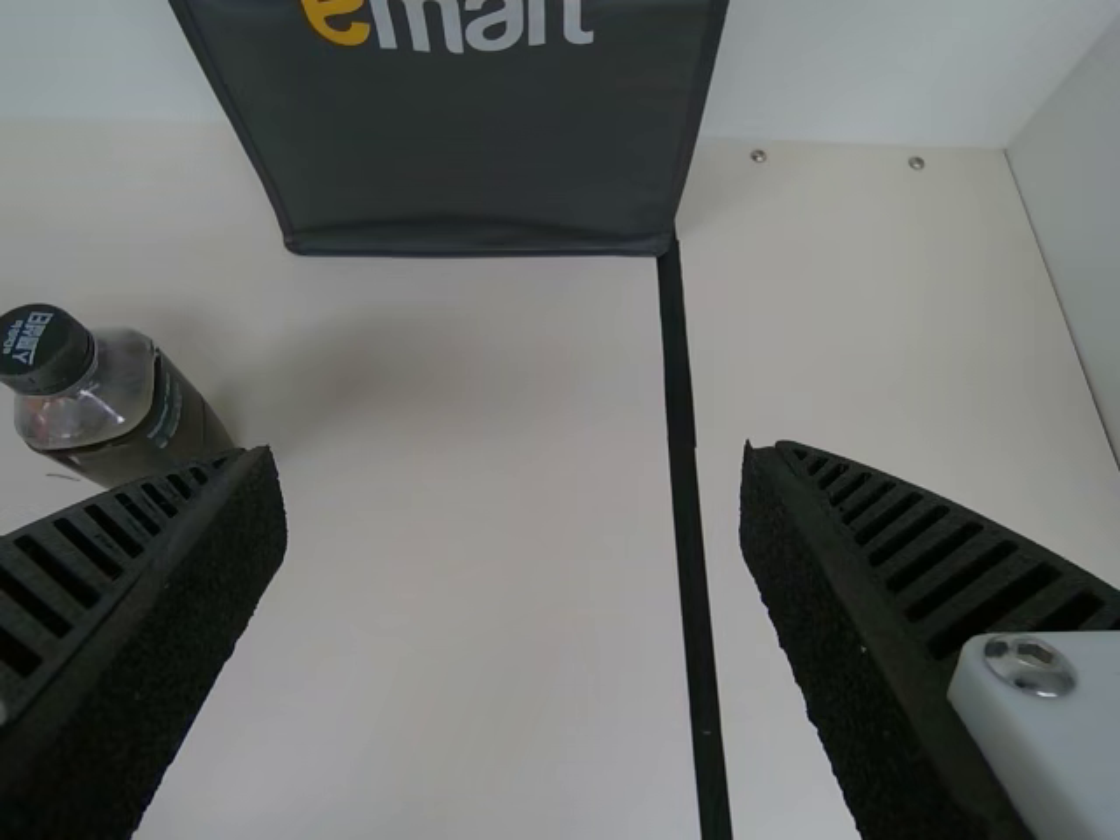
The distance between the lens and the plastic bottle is 33.0 cm.
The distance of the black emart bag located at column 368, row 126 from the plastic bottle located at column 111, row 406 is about 21.6 cm.
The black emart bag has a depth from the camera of 41.4 cm.
